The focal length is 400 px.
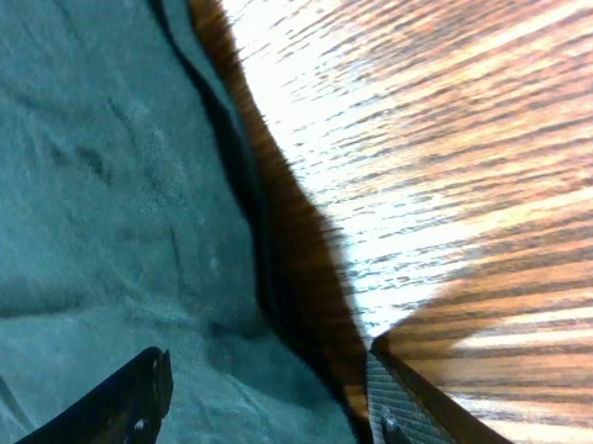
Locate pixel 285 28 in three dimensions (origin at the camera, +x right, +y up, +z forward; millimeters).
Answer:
(-2, 34, 71)

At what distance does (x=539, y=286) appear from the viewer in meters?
0.07

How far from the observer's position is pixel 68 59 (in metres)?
0.09

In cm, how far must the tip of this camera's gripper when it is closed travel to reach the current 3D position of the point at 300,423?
3.2

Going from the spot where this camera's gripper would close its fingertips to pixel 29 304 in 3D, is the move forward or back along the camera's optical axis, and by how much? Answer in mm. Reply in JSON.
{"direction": "forward", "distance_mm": 72}

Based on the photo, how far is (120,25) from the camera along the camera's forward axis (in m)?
0.08

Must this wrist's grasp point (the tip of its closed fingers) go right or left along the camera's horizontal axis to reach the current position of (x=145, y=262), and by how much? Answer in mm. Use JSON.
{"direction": "left", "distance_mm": 38}

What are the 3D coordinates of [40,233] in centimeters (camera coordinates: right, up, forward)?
(-9.2, -0.4, 13.8)

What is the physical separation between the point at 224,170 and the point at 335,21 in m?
0.04

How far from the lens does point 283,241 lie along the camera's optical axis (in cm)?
9.3

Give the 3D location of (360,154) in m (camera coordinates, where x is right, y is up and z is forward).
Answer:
(0.012, 0.013, 0.076)

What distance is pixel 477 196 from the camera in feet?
0.23

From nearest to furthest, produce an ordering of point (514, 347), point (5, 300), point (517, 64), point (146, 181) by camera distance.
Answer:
point (517, 64)
point (514, 347)
point (146, 181)
point (5, 300)

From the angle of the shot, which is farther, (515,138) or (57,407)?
(57,407)

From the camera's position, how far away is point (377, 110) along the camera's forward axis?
71 mm

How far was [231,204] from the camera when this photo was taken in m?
0.09

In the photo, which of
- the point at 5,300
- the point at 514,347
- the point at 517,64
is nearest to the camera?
the point at 517,64

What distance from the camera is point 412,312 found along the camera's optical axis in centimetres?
8.6

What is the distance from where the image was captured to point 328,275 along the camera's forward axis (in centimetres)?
9.2

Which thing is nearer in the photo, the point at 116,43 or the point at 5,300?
the point at 116,43

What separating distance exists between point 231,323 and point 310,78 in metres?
0.07

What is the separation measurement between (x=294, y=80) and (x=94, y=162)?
0.216 feet

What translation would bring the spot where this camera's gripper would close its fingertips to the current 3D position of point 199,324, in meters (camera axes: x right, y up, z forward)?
(-0.022, 0.004, 0.022)

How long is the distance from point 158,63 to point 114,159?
0.110 ft

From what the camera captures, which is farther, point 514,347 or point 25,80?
point 25,80

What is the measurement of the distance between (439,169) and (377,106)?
0.01 metres

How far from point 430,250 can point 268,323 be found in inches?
1.81
